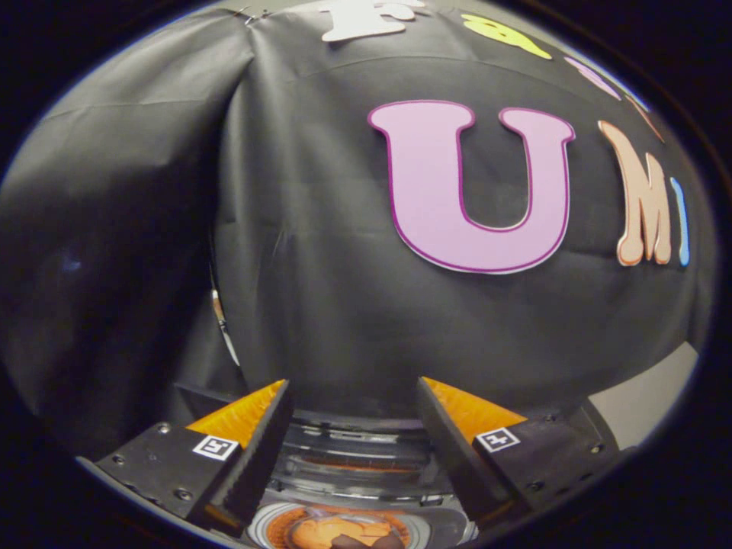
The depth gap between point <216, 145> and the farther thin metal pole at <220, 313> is 8.7 centimeters.
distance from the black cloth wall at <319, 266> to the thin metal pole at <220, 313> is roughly 18.0 centimeters
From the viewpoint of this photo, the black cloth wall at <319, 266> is 37.9 centimeters away.
